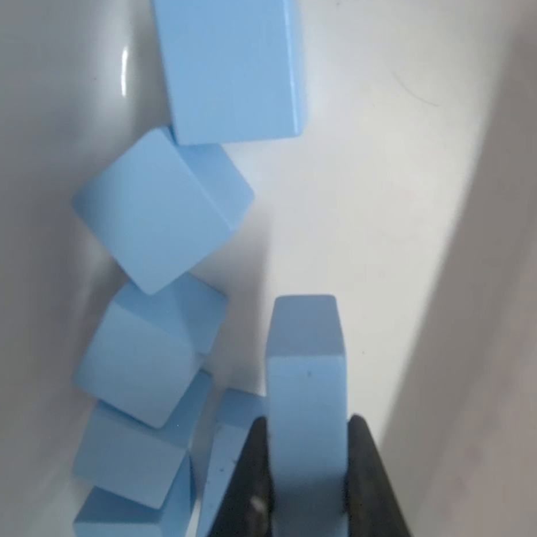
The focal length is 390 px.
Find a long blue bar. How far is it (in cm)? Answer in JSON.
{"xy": [306, 378], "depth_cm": 6.6}
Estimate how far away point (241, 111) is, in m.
0.09
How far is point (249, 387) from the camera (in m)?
0.14
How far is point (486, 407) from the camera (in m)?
0.14
